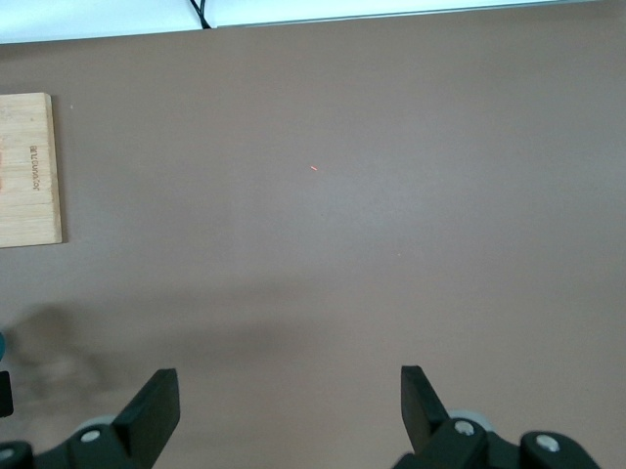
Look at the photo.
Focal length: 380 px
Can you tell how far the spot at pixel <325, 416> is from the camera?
approx. 61.0 cm
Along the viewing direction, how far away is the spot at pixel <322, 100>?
approx. 60.9 cm
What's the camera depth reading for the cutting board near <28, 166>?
approx. 58.5 cm
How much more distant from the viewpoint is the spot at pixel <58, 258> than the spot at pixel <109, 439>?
approx. 50.2 cm
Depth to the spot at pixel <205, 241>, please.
approx. 60.7 cm
